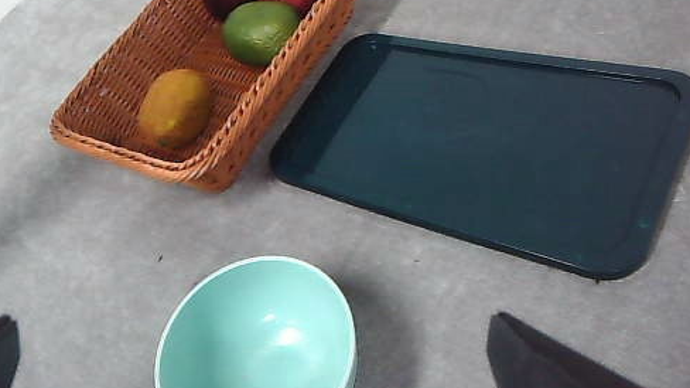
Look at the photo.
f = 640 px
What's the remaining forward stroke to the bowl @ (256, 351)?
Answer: 9 inches
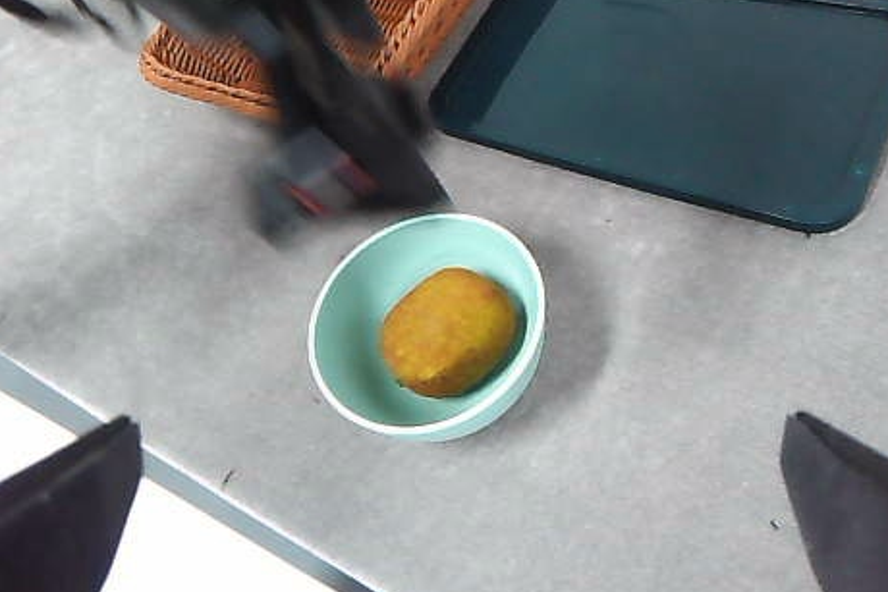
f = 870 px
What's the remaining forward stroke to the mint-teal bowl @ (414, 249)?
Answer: 13 inches
